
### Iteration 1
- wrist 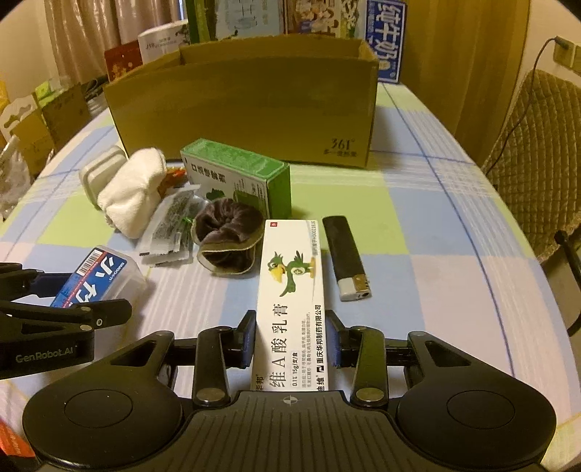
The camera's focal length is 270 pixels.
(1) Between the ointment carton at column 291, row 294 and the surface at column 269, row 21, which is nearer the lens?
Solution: Between the surface at column 269, row 21 and the ointment carton at column 291, row 294, the lens is nearest to the ointment carton at column 291, row 294.
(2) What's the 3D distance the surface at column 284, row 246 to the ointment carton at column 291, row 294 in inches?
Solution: The distance of the surface at column 284, row 246 from the ointment carton at column 291, row 294 is about 1.3 in.
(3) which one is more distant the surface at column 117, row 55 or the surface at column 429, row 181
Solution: Comparing the surface at column 117, row 55 with the surface at column 429, row 181, the object at greater depth is the surface at column 117, row 55.

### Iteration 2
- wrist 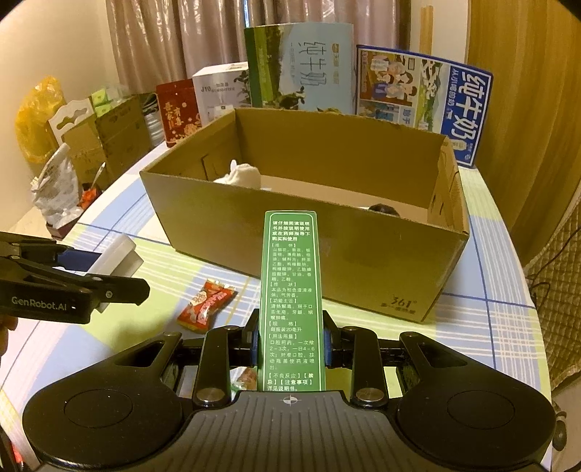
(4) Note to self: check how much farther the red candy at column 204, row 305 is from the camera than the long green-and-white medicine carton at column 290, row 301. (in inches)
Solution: Behind the long green-and-white medicine carton at column 290, row 301, at a greater camera distance, sits the red candy at column 204, row 305, by 6.4 in.
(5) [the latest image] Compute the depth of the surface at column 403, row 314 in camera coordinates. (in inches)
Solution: The z-distance from the camera to the surface at column 403, row 314 is 10.3 in.

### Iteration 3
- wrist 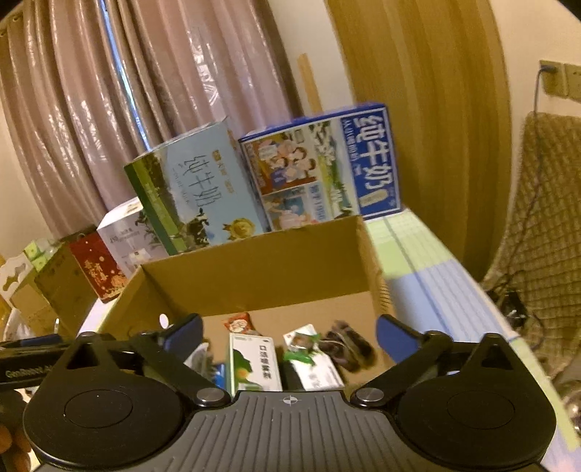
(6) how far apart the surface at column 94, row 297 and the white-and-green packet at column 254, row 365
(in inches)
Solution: As the crow flies, the surface at column 94, row 297 to the white-and-green packet at column 254, row 365 is 53.2 in.
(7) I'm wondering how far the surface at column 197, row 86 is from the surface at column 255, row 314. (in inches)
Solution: As the crow flies, the surface at column 255, row 314 to the surface at column 197, row 86 is 48.0 in.
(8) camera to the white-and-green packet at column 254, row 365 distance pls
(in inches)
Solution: The distance from the camera to the white-and-green packet at column 254, row 365 is 11.4 in.
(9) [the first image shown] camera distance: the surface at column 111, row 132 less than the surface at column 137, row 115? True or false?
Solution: false
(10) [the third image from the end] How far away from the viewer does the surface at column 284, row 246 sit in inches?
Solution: The z-distance from the camera to the surface at column 284, row 246 is 6.5 in.
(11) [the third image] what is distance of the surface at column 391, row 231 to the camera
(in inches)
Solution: The surface at column 391, row 231 is at a depth of 19.6 in.
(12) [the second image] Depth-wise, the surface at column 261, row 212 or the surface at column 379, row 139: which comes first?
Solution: Measured from the camera, the closer of the surface at column 261, row 212 and the surface at column 379, row 139 is the surface at column 261, row 212.
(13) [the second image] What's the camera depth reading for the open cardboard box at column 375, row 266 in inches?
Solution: The depth of the open cardboard box at column 375, row 266 is 9.0 in.
